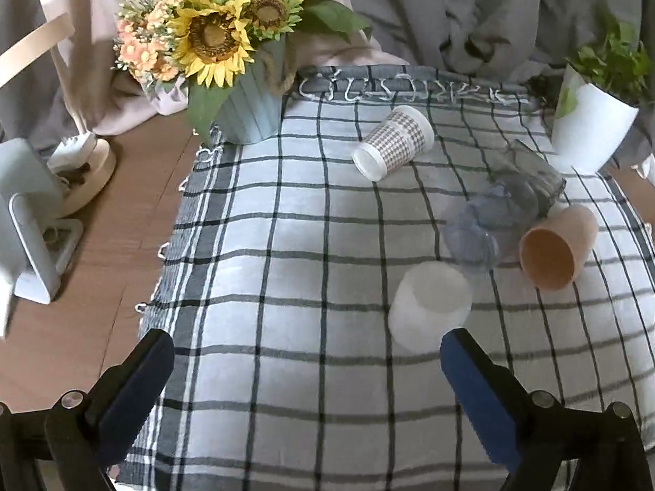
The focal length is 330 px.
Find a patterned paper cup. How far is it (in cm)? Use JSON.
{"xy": [403, 136], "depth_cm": 37.3}
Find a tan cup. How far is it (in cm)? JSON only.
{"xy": [556, 248], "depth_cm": 28.7}
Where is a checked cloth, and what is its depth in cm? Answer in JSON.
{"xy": [291, 413], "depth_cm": 25.2}
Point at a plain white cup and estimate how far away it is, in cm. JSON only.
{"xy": [432, 301], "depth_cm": 23.6}
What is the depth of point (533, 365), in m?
0.24
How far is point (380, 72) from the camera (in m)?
0.51
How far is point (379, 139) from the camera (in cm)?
37.4
